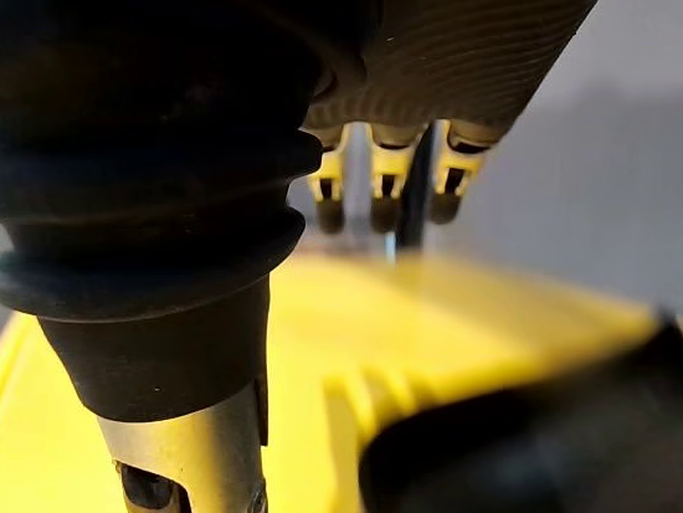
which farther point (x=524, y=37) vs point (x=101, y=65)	Point (x=524, y=37).
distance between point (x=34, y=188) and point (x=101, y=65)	0.6 inches.
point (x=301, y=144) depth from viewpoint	2.5 inches.
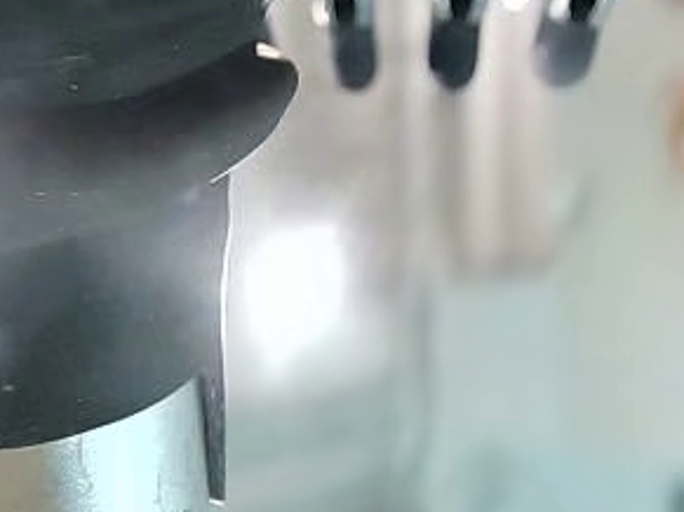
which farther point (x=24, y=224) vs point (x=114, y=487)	Point (x=114, y=487).
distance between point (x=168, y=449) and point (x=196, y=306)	0.7 inches.
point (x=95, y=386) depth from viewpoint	3.1 inches.
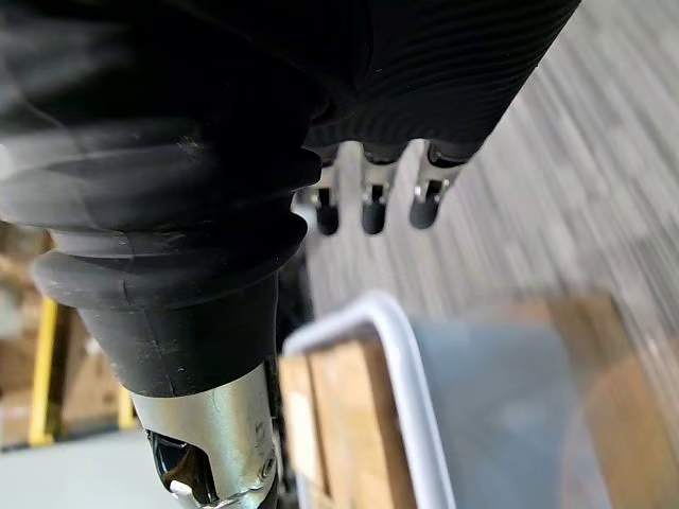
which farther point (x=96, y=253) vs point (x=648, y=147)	Point (x=648, y=147).
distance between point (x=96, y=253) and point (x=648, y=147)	25.6 inches.
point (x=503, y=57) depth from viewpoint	2.5 inches.
